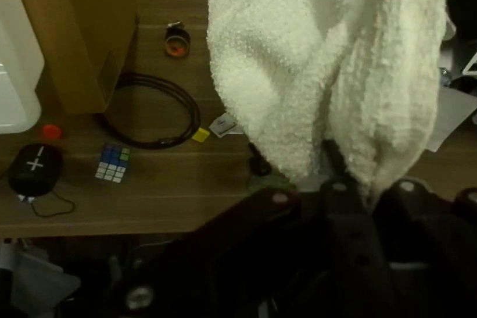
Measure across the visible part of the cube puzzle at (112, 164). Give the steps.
Real span ≈ 8.1 cm
Edge pixels: (108, 181), (117, 146)
Apparent span = √((117 - 108)² + (181 - 146)²) = 36 px
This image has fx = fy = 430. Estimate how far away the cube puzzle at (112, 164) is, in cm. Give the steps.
Depth = focal length · real span / apparent span = 430 · 8.1 / 36 = 96.8 cm
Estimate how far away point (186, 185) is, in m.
1.082
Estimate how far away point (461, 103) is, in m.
0.856
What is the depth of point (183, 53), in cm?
79.9
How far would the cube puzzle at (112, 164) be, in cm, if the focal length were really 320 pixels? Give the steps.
Depth = focal length · real span / apparent span = 320 · 8.1 / 36 = 72.0 cm
